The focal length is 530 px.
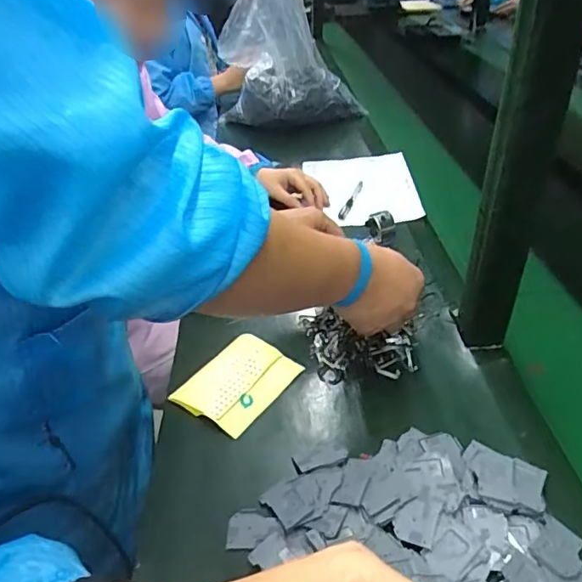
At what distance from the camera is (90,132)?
0.22m

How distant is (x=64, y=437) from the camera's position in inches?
16.69

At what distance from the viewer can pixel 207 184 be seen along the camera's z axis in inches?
11.23

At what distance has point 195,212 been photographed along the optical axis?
0.900 feet

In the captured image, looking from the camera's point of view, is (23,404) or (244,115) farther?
(244,115)

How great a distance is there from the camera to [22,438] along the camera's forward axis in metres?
0.39

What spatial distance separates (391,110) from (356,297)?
1250 mm

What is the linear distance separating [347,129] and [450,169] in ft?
1.38

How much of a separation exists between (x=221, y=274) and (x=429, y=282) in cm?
48.1

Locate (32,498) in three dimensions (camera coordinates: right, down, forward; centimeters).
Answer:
(-19.7, 15.8, 40.6)

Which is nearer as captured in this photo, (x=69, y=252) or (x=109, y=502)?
(x=69, y=252)

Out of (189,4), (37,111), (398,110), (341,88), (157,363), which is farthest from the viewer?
(189,4)

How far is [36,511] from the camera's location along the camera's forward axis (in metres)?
0.40

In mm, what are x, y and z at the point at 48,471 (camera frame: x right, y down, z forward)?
(-190, 141, 415)

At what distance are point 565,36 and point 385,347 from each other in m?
0.35

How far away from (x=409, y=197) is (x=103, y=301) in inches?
39.77

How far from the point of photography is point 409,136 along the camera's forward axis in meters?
1.63

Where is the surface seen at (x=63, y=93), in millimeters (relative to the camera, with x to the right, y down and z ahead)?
(-96, -83, 221)

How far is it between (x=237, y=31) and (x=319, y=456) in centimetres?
118.9

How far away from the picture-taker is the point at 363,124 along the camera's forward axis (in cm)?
151.5

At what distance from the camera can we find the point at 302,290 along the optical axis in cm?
39.5

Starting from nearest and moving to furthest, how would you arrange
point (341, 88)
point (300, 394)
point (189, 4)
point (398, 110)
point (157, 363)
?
point (300, 394), point (157, 363), point (341, 88), point (398, 110), point (189, 4)
